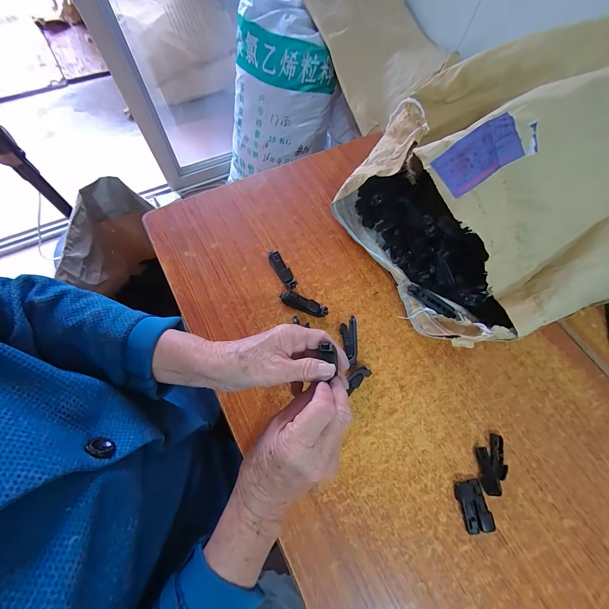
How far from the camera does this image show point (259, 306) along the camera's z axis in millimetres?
411

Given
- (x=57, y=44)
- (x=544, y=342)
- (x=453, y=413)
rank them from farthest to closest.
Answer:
(x=57, y=44), (x=544, y=342), (x=453, y=413)

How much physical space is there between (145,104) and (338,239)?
0.90 meters

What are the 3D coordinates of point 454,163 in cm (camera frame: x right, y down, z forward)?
(16.5, -15.5, 29.8)

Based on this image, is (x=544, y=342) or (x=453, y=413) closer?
(x=453, y=413)

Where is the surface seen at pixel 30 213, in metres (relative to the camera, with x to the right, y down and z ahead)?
(-1.409, -0.470, 1.396)

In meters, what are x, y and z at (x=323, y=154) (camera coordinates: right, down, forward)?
(0.038, -0.296, 0.534)

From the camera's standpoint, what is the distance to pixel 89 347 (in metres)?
0.26

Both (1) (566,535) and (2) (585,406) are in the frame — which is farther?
(2) (585,406)

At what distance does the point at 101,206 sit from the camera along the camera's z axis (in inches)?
23.50

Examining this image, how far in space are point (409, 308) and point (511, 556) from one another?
308mm

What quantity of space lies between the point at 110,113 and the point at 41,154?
38.9 cm

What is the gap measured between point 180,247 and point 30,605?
392 mm

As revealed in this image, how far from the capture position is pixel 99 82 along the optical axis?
143.0 centimetres

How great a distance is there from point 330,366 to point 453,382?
0.23 metres

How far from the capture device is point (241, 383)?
0.26 m

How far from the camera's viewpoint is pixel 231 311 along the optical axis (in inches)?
15.91

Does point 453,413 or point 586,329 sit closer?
point 453,413

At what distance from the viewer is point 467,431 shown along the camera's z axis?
35.9 cm

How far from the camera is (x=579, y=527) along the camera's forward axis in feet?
1.05

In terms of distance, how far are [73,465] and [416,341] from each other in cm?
39.5

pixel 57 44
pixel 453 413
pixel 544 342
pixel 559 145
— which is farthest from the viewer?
pixel 57 44

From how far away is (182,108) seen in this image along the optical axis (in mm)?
1341
